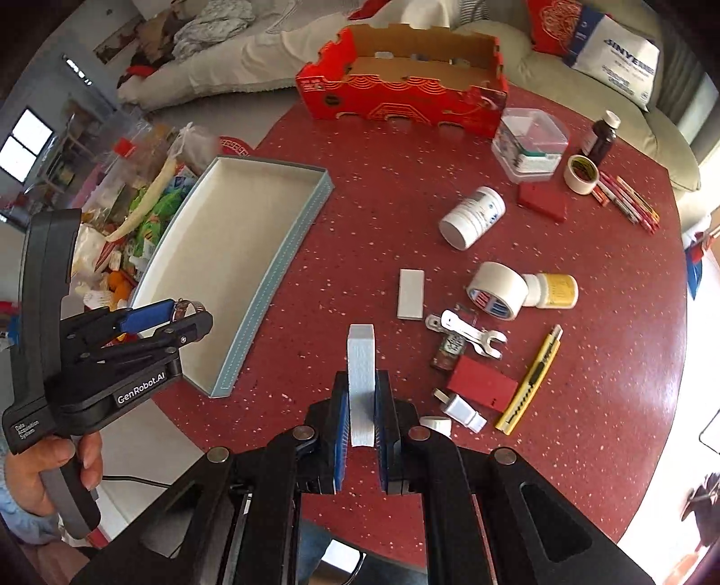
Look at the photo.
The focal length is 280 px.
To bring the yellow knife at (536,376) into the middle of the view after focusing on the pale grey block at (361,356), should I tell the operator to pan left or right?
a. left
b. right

b

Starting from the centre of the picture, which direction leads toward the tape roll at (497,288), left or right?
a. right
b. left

a

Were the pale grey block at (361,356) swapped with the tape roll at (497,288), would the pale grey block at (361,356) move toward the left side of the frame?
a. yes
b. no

b

